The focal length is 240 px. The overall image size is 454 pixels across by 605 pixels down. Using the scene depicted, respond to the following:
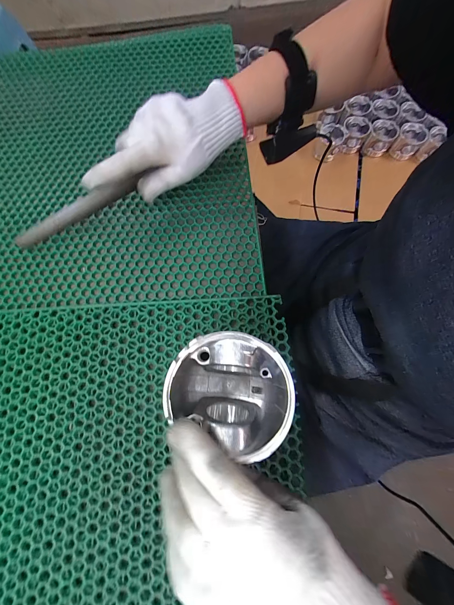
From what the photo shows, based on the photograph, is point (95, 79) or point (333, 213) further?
point (333, 213)

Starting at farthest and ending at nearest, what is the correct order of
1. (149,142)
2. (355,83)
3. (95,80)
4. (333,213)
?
(333,213) → (95,80) → (355,83) → (149,142)

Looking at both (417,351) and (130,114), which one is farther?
(130,114)

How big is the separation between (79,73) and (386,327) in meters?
0.551

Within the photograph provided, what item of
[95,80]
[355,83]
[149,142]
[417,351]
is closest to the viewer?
[417,351]

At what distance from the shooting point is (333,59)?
0.250 metres

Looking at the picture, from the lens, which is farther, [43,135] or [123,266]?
[43,135]

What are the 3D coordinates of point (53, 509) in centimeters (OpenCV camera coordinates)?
(-16.9, 20.2, 23.5)

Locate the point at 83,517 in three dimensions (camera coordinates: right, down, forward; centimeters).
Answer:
(-13.9, 20.8, 23.3)

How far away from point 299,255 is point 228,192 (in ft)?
0.688

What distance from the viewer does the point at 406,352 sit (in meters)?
0.208

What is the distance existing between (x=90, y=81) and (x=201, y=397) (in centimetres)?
48.7

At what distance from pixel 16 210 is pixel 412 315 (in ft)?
1.520

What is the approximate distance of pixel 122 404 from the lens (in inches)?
10.07

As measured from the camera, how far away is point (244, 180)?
0.327 meters

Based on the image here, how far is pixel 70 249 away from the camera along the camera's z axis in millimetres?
301

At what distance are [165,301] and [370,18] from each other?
35.1 centimetres

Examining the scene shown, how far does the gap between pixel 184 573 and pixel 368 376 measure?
0.276m

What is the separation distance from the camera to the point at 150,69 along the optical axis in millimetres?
372

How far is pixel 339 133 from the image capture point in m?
0.868

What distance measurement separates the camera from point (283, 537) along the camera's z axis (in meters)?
0.143

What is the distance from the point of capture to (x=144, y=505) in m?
0.235

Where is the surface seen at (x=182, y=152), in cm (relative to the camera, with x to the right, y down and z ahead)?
(-4.6, -15.3, 24.7)
